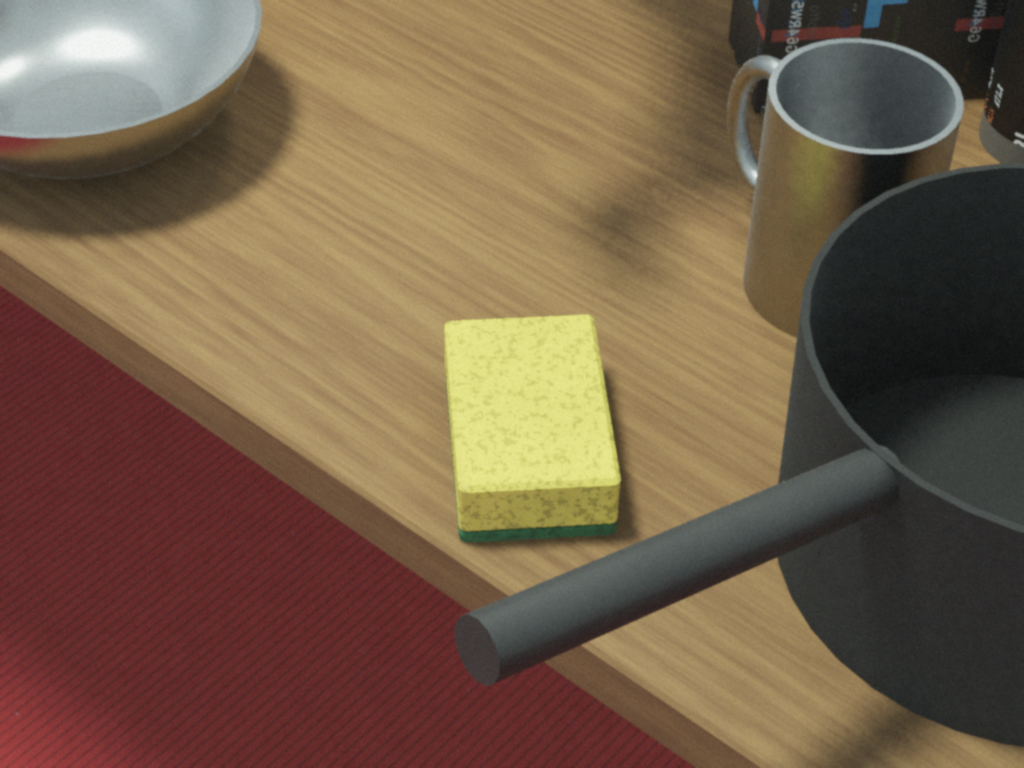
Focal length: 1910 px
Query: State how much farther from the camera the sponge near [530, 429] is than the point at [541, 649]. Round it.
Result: approx. 20 centimeters
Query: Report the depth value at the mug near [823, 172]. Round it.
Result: approx. 78 centimeters
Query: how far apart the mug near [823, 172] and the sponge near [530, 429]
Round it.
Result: approx. 16 centimeters
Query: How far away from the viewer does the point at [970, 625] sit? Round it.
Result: approx. 66 centimeters
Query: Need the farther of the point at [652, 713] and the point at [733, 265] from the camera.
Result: the point at [733, 265]
